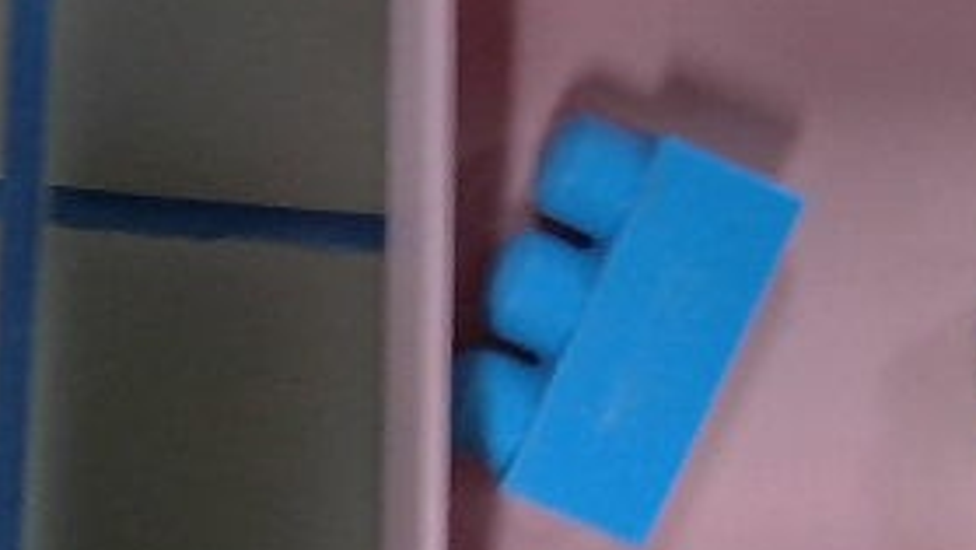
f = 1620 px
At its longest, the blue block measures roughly 93mm.
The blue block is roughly 61mm across.
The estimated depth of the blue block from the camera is 386mm.
